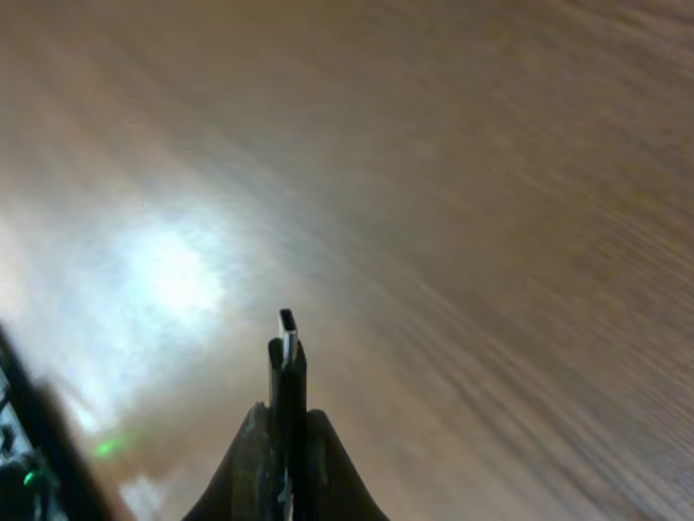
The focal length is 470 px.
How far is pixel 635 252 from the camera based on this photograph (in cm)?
20.0

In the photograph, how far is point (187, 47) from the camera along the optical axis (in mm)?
320

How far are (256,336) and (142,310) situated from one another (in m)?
0.12

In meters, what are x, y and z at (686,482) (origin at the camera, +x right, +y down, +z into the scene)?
(0.129, 0.085, 0.195)

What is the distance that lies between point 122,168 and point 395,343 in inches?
10.31

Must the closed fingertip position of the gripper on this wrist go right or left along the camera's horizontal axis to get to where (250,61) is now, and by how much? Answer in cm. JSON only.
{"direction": "left", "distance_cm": 5.1}

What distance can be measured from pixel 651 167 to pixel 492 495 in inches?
6.29

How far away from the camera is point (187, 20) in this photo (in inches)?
12.55

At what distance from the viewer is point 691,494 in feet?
0.64

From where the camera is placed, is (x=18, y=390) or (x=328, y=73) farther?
(x=18, y=390)

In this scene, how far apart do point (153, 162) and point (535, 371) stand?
0.942 feet

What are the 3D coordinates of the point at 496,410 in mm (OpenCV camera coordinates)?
(69, 70, 228)

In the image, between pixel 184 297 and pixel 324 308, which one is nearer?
pixel 324 308

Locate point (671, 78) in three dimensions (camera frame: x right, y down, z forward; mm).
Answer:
(123, -70, 192)

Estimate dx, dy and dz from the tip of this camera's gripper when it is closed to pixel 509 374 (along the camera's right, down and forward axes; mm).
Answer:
(84, 18, 130)

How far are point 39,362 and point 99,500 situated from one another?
0.484 feet

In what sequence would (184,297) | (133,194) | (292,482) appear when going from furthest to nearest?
(133,194), (184,297), (292,482)

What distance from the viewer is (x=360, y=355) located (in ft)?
0.86

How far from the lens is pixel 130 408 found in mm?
367

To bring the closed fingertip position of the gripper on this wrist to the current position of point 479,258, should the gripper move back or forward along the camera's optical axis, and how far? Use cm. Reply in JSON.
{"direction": "forward", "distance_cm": 13.4}

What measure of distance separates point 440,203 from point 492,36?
79 mm

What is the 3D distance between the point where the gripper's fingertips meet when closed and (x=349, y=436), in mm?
184

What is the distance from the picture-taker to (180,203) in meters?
0.33

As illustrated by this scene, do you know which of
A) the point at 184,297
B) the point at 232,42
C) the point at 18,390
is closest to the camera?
the point at 232,42

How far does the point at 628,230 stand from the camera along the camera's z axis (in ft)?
0.66

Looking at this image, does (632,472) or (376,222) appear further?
(376,222)

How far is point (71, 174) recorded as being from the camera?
1.304ft
